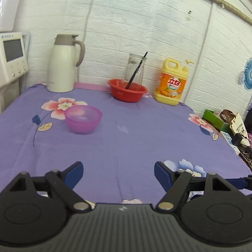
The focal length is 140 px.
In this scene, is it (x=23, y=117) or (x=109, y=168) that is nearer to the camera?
(x=109, y=168)

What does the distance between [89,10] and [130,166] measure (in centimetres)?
69.0

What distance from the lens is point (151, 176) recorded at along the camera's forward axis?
290 mm

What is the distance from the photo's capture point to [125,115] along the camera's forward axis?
50.4 cm

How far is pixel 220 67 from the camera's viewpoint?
2.556 feet

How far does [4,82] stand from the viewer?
1.276ft

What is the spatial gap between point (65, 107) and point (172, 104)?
527mm

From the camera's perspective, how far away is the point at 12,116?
340mm

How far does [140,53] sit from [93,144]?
1.820ft

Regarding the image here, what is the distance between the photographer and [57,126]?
0.36 m

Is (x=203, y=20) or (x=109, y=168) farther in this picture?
(x=203, y=20)

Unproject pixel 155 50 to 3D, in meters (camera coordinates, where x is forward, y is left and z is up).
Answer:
(0.676, -0.155, 0.397)

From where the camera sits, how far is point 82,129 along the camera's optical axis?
0.34m

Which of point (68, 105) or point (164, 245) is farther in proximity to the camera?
point (68, 105)

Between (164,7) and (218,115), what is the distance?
2.581 ft

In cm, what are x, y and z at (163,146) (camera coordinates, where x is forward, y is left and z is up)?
(39.5, -10.7, -5.8)

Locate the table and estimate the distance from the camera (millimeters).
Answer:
[139, 136], 414 millimeters

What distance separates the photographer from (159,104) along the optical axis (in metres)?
0.68

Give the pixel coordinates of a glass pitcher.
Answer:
(136, 66)
